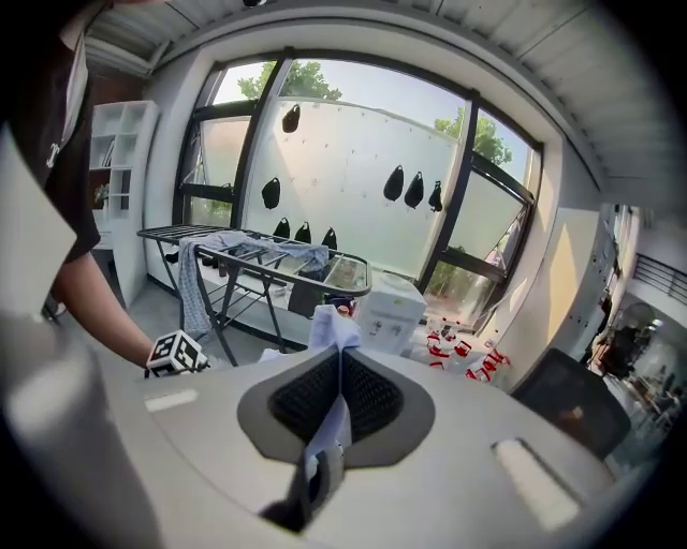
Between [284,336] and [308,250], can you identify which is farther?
[284,336]

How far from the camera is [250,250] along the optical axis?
24.69 inches

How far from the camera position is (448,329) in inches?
45.48

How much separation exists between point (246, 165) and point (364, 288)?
4.404ft

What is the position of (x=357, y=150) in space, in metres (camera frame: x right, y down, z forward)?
(0.103, -0.876, 1.063)

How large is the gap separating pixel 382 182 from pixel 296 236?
31.30 inches

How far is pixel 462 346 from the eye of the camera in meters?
0.97

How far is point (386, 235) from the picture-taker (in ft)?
4.10

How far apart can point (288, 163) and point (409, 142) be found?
960 mm

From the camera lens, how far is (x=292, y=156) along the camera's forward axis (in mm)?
1104

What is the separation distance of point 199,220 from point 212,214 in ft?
0.76

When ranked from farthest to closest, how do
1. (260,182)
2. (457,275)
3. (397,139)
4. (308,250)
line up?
1. (457,275)
2. (260,182)
3. (397,139)
4. (308,250)

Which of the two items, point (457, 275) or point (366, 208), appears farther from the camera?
point (457, 275)

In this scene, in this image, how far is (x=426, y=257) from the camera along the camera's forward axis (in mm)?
1239

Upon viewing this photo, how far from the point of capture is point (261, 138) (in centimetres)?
105.7

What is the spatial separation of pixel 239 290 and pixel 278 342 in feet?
1.73

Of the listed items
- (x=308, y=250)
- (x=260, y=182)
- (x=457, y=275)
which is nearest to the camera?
(x=308, y=250)

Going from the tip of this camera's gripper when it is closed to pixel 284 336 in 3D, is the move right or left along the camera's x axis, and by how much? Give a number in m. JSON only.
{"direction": "left", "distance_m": 0.465}

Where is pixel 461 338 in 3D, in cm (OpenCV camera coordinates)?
(113.3, 69.5, 129.8)

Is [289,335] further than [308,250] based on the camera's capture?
Yes

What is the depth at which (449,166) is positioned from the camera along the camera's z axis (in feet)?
3.38

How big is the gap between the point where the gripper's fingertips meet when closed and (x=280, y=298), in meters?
1.22

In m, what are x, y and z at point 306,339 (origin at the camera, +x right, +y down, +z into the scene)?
(-0.294, 0.563, 1.177)

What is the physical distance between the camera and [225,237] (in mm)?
616

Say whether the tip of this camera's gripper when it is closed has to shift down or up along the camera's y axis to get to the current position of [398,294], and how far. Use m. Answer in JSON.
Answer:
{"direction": "down", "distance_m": 0.074}

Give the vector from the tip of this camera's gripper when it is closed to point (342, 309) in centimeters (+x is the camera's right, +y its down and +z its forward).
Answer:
(-0.3, 25.1, 102.7)

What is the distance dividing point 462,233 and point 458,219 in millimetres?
126
